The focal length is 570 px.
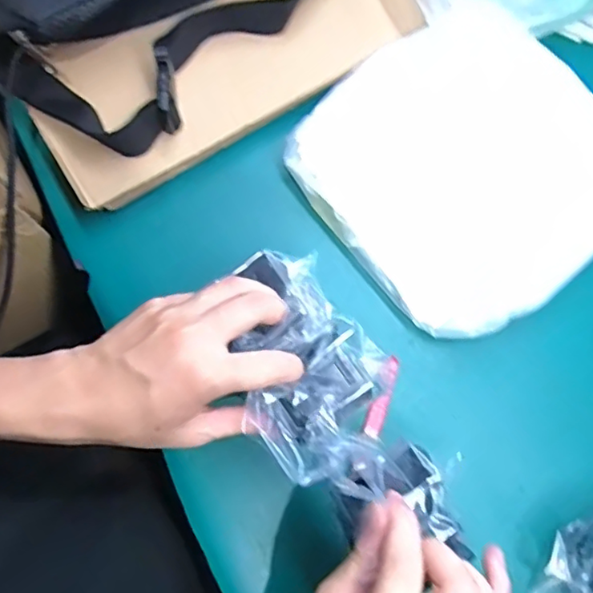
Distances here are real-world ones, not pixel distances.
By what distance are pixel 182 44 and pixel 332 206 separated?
0.177 m

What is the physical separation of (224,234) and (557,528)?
1.144 ft

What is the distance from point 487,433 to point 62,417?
31.4cm

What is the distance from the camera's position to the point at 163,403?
0.322 meters

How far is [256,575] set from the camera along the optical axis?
1.412 ft

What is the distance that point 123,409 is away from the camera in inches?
12.78

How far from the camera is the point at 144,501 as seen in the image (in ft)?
1.396

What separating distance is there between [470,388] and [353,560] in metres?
0.197

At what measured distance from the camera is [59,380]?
33.7 centimetres

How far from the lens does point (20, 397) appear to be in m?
0.333

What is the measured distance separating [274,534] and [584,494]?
245 millimetres

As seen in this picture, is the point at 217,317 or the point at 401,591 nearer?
the point at 401,591

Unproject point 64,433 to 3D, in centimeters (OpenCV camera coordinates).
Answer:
(-13.4, 7.9, 33.0)

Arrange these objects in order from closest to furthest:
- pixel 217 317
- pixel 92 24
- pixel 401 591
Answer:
pixel 401 591 < pixel 217 317 < pixel 92 24

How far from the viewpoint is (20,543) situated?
1.086ft

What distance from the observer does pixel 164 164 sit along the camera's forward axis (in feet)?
1.474

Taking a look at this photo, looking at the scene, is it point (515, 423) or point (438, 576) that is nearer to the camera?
point (438, 576)

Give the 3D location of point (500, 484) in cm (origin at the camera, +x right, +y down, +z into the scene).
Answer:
(15.9, 14.7, 44.6)

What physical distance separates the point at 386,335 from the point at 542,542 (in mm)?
196

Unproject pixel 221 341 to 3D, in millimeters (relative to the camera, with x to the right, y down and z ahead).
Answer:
(-44, 26, 332)

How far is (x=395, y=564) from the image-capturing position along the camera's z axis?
11.01 inches

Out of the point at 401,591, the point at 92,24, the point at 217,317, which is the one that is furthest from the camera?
the point at 92,24

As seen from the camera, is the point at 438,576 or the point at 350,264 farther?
the point at 350,264
